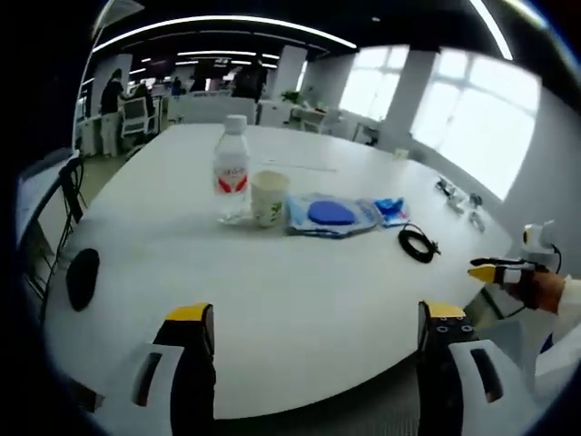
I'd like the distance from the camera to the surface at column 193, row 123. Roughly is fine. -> Around 0.84 metres
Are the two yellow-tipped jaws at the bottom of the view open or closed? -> They are open, with a wide gap between them.
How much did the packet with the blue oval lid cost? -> The photo can't tell us what the packet cost.
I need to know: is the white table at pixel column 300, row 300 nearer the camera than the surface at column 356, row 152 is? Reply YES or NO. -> YES
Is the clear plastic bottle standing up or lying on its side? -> The bottle is standing upright.
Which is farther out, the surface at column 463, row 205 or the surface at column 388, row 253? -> The surface at column 463, row 205
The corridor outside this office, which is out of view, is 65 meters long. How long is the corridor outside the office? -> 65 meters
